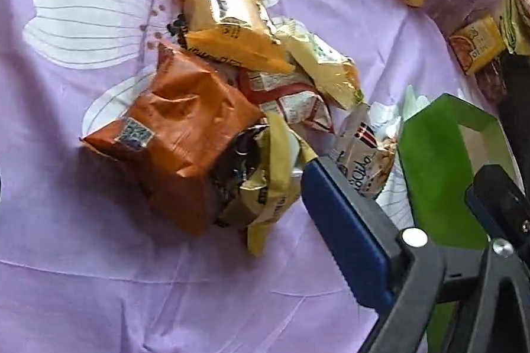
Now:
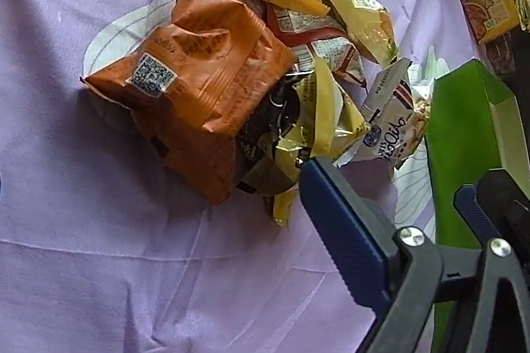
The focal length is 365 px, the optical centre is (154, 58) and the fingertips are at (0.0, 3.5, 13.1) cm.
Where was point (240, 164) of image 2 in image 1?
[215, 203]
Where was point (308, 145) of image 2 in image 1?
[267, 185]
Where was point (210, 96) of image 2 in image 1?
[182, 149]
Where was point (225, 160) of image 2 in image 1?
[198, 200]
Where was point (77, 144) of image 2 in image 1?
[79, 189]
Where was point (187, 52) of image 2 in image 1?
[163, 115]
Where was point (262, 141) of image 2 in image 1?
[230, 183]
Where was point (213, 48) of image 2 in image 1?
[185, 111]
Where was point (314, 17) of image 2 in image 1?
[283, 75]
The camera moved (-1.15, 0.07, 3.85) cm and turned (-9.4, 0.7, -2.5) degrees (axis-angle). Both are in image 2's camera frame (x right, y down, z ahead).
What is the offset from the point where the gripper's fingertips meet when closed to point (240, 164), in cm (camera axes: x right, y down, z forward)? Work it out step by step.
Match in image 1: (215, 203)
Lens distortion: small
Corrected for the turn = (215, 203) rotated by (9.4, -0.7, 2.5) degrees = (203, 139)
Shift in x = 203 - 240 = -37 px
Pixels from centre = 203 - 154 = 49 px
Depth = (focal length × move right - pixels from centre × move ahead) / shift = (365 × (-1.15) - 49 × 3.85) / (-37) = (-419.75 - 188.65) / (-37) = -608.4 / (-37) = 16.4 cm
Right of the camera ≈ 4.1 cm
Down from the camera ≈ 5.0 cm
Offset = (right, down, depth) - fingertips = (4.1, 5.0, 16.4) - (0.0, 3.5, 13.1) = (4.1, 1.5, 3.3) cm
Between the fingers? no
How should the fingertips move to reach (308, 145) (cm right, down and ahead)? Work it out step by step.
Match in image 1: (267, 185)
Lens distortion: significant, but it mostly cancels in the depth
Corrected for the turn = (267, 185) rotated by (9.4, -0.7, 2.5) degrees = (253, 125)
Shift in x = 253 - 308 = -55 px
Pixels from centre = 253 - 154 = 99 px
Depth = (focal length × move right - pixels from centre × move ahead) / shift = (365 × (-1.15) - 99 × 3.85) / (-55) = (-419.75 - 381.15) / (-55) = -800.9 / (-55) = 14.6 cm
Right of the camera ≈ 6.7 cm
Down from the camera ≈ 3.8 cm
Offset = (right, down, depth) - fingertips = (6.7, 3.8, 14.6) - (0.0, 3.5, 13.1) = (6.7, 0.3, 1.5) cm
Between the fingers? no
